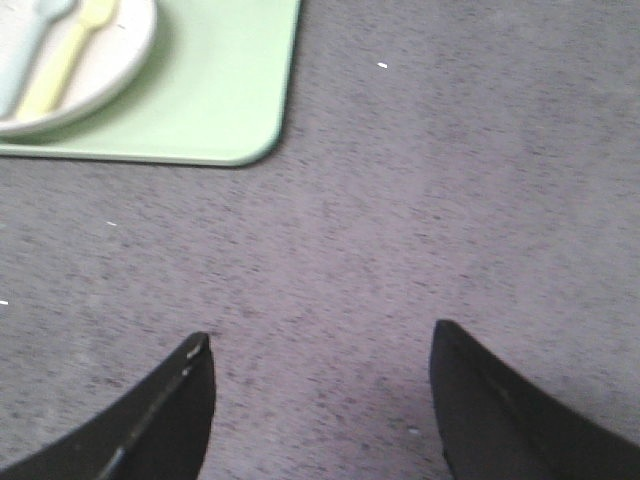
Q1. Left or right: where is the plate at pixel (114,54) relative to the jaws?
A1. Left.

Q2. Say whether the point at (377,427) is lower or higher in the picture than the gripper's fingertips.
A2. Lower.

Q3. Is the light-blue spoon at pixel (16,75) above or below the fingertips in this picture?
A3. Above.

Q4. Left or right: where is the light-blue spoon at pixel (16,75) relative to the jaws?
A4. Left.

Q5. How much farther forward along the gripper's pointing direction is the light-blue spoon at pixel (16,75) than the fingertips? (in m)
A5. About 0.321m.

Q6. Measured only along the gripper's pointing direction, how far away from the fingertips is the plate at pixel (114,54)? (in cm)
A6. About 33.7cm.

